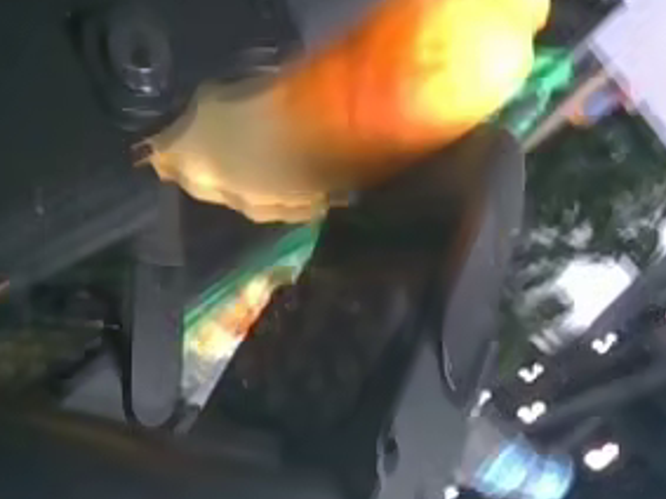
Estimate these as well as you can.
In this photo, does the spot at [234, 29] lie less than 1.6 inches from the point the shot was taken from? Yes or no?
no
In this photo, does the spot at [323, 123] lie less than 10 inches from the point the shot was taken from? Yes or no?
yes
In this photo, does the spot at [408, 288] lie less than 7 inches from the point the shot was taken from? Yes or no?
yes
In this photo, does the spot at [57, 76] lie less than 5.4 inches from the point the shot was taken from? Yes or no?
yes
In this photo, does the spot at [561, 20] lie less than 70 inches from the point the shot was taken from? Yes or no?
yes
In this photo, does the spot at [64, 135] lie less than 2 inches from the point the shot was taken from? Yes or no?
no
